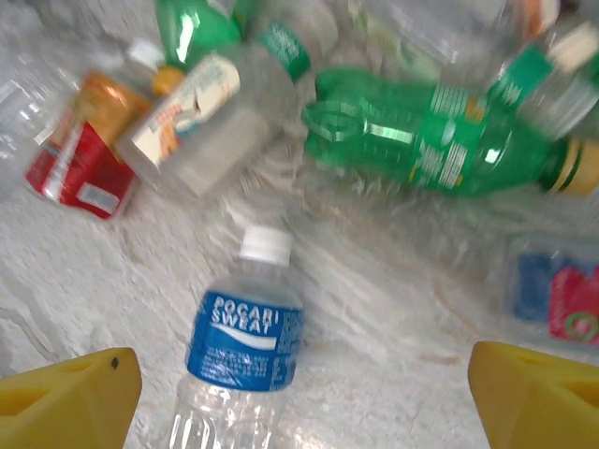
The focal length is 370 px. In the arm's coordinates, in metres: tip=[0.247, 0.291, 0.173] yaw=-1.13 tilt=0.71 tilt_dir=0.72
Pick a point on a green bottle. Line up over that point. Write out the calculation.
Green bottle: at (440, 136)
Where the gripper would land: (357, 331)
Offset right in the picture ≈ 0.053 m
Offset up in the picture ≈ 0.100 m
Picture right, in the arm's axes = (cos(yaw), sin(yaw)) = (cos(-1.13), sin(-1.13)) = (0.427, -0.904)
Picture up, in the arm's axes = (-sin(yaw), cos(yaw)) = (0.904, 0.427)
Move = offset right × picture right + offset up × picture up = 0.053 × (0.427, -0.904) + 0.100 × (0.904, 0.427) = (0.113, -0.005) m
Target = tip + move = (0.247, 0.291) + (0.113, -0.005) = (0.360, 0.286) m
Distance to move = √(0.113² + (-0.005)²) = 0.113 m
Already lined up (within 0.02 m)? 0.113 ≥ 0.02, so no
